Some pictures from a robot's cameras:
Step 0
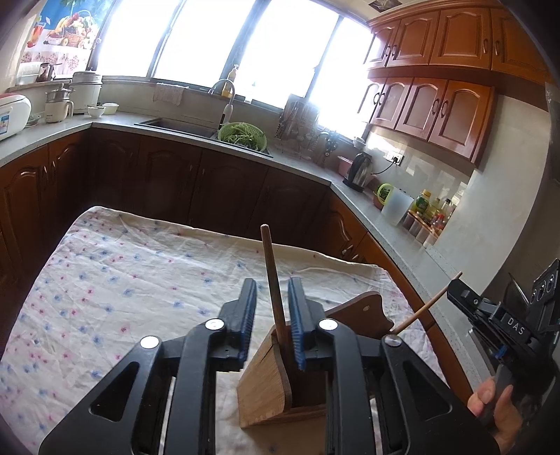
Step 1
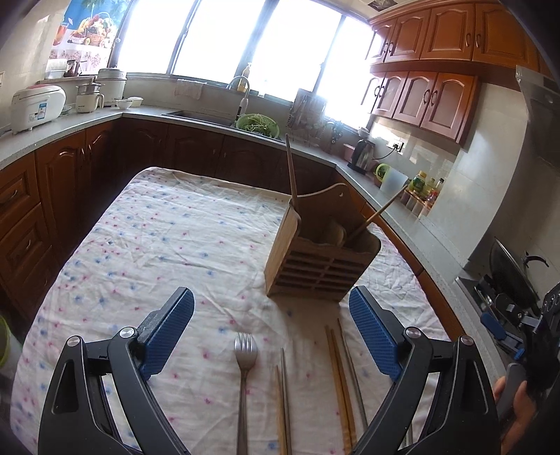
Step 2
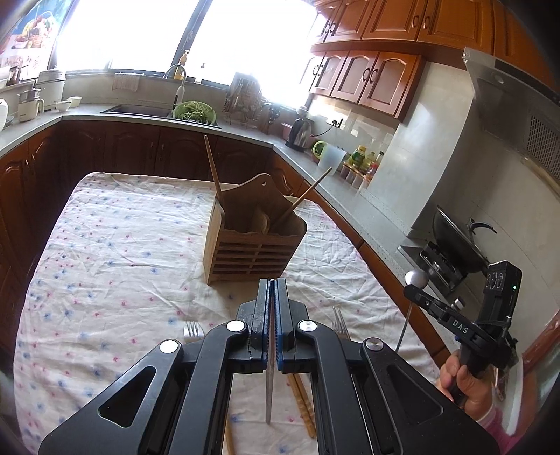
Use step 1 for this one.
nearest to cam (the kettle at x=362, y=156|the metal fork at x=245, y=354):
the metal fork
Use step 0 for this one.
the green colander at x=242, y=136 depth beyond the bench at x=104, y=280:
983mm
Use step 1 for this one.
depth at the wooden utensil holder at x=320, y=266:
308mm
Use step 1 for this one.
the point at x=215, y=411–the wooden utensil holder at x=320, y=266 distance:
240mm
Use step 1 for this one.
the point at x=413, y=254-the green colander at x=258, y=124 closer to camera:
the point at x=413, y=254
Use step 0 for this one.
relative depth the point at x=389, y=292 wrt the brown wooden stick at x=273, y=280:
364mm
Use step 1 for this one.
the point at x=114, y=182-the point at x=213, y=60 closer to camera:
the point at x=114, y=182
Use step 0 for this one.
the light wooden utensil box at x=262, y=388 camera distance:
145mm
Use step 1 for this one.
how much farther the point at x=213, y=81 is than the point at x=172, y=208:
1078mm
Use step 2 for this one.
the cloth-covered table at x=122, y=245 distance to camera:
339mm
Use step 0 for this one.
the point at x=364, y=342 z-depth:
69mm
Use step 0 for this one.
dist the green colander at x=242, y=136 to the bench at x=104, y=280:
1185mm
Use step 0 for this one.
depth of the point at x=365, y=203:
1058mm
